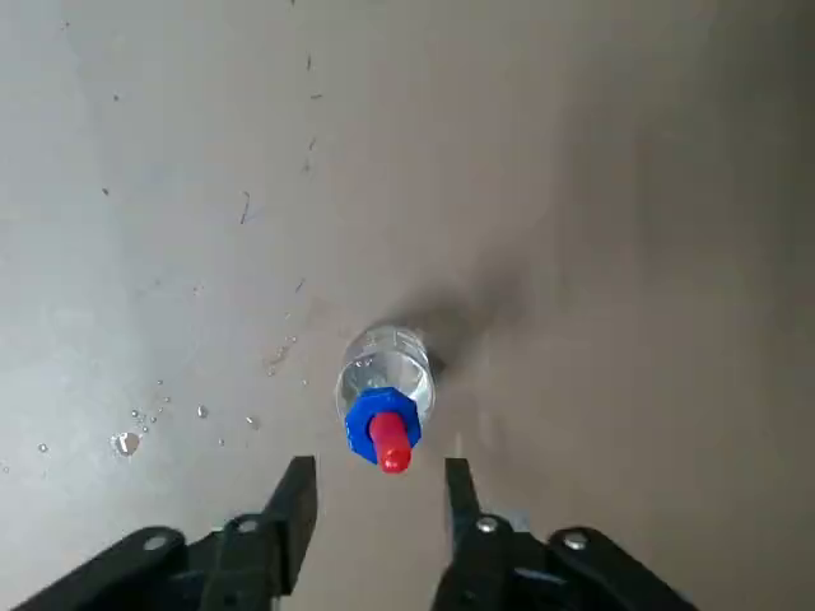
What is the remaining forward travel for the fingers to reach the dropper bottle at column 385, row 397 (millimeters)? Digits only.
74
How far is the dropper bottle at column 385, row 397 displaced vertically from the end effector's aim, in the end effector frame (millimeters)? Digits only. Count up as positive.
+4
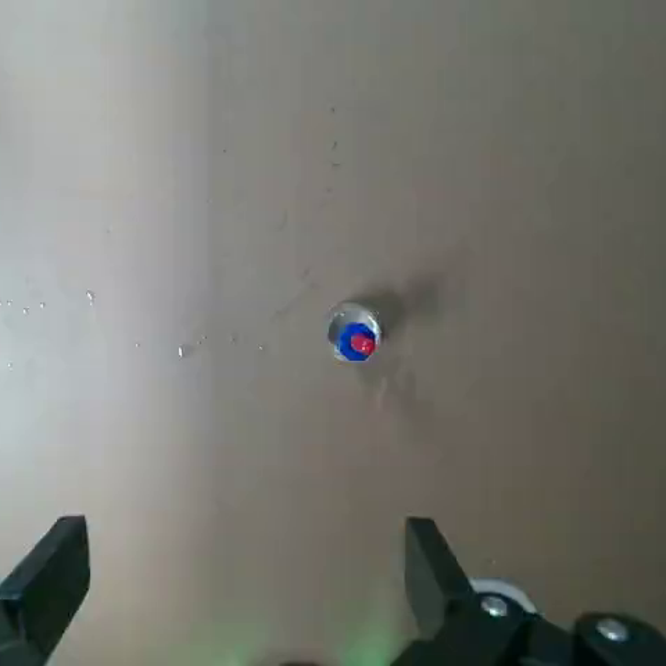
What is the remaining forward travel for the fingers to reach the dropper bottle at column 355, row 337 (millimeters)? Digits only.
343
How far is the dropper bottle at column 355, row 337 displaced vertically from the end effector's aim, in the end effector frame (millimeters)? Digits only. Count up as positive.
+13
